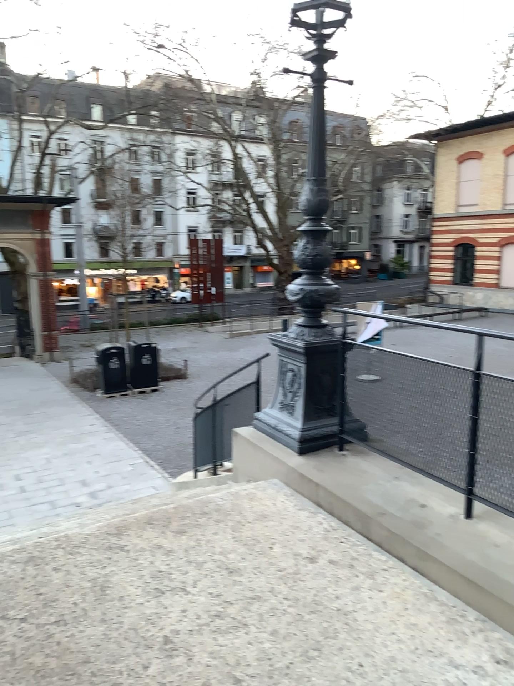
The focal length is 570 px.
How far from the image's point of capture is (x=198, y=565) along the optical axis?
287cm

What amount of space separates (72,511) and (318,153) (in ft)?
9.11

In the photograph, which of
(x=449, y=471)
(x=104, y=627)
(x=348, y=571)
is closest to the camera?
(x=104, y=627)

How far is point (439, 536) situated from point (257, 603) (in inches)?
38.2

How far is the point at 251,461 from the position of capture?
4.16 m

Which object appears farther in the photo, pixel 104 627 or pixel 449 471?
pixel 449 471

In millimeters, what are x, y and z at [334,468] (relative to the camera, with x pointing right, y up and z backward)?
(506, -857, -3656)

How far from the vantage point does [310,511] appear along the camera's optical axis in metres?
3.42

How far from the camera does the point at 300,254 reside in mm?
4031

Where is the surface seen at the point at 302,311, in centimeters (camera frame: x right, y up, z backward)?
(33, 18, -407)

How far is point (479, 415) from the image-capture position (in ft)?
9.56

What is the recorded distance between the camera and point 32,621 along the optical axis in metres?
2.45

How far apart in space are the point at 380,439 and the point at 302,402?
2.11ft

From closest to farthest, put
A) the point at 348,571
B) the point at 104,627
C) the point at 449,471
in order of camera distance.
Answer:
the point at 104,627 < the point at 348,571 < the point at 449,471

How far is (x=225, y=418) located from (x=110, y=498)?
1.19 meters

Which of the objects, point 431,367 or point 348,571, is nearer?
point 348,571

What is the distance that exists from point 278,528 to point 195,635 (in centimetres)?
98

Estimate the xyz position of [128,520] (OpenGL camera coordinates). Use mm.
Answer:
(-740, -1070, -3303)

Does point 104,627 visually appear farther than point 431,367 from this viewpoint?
No

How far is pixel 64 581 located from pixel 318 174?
113 inches

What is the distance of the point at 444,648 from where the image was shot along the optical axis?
2.25 meters

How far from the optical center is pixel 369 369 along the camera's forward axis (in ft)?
12.0

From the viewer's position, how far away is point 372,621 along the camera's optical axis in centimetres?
241
